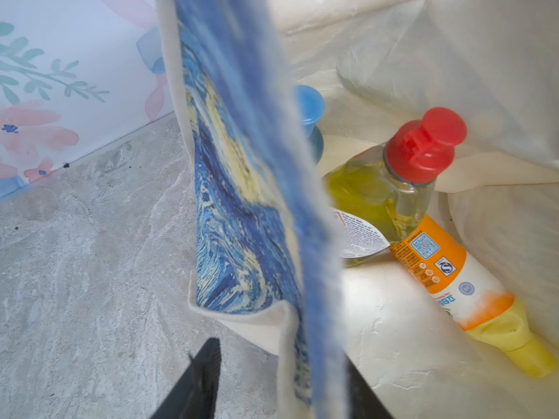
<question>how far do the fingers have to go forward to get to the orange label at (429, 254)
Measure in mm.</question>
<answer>The fingertips would come level with the orange label at (429, 254) after a forward move of 129 millimetres.</answer>
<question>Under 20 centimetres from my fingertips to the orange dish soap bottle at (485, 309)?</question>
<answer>No</answer>
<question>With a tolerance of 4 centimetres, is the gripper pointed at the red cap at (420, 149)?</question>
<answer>No</answer>
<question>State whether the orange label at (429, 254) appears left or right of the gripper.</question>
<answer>The lateral correction needed for the orange label at (429, 254) is to the right.</answer>
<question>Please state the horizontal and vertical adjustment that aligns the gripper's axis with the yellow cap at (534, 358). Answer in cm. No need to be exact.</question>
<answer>Aligning the claw with the yellow cap at (534, 358) in the tool frame takes 24 centimetres right and 12 centimetres down.</answer>
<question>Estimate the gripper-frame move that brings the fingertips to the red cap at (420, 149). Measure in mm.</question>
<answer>The fingertips will meet the red cap at (420, 149) after a gripper-frame move of 72 millimetres right, 63 millimetres up and 52 millimetres forward.</answer>
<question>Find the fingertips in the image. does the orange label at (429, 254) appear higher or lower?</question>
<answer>In the image, the orange label at (429, 254) appears higher than the fingertips.</answer>
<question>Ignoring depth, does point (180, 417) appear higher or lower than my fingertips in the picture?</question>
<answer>Point (180, 417) is lower in the picture.</answer>
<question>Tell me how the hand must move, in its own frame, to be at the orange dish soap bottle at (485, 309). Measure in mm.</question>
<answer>The fingertips will meet the orange dish soap bottle at (485, 309) after a gripper-frame move of 199 millimetres right, 85 millimetres down and 95 millimetres forward.</answer>
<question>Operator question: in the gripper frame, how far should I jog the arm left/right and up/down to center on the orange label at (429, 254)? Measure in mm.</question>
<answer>The alignment correction needed for the orange label at (429, 254) in the end effector's frame is 157 millimetres right and 51 millimetres down.</answer>
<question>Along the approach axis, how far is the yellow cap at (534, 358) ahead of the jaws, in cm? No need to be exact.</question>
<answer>The approach-axis offset between the TCP and the yellow cap at (534, 358) is 7 centimetres.</answer>
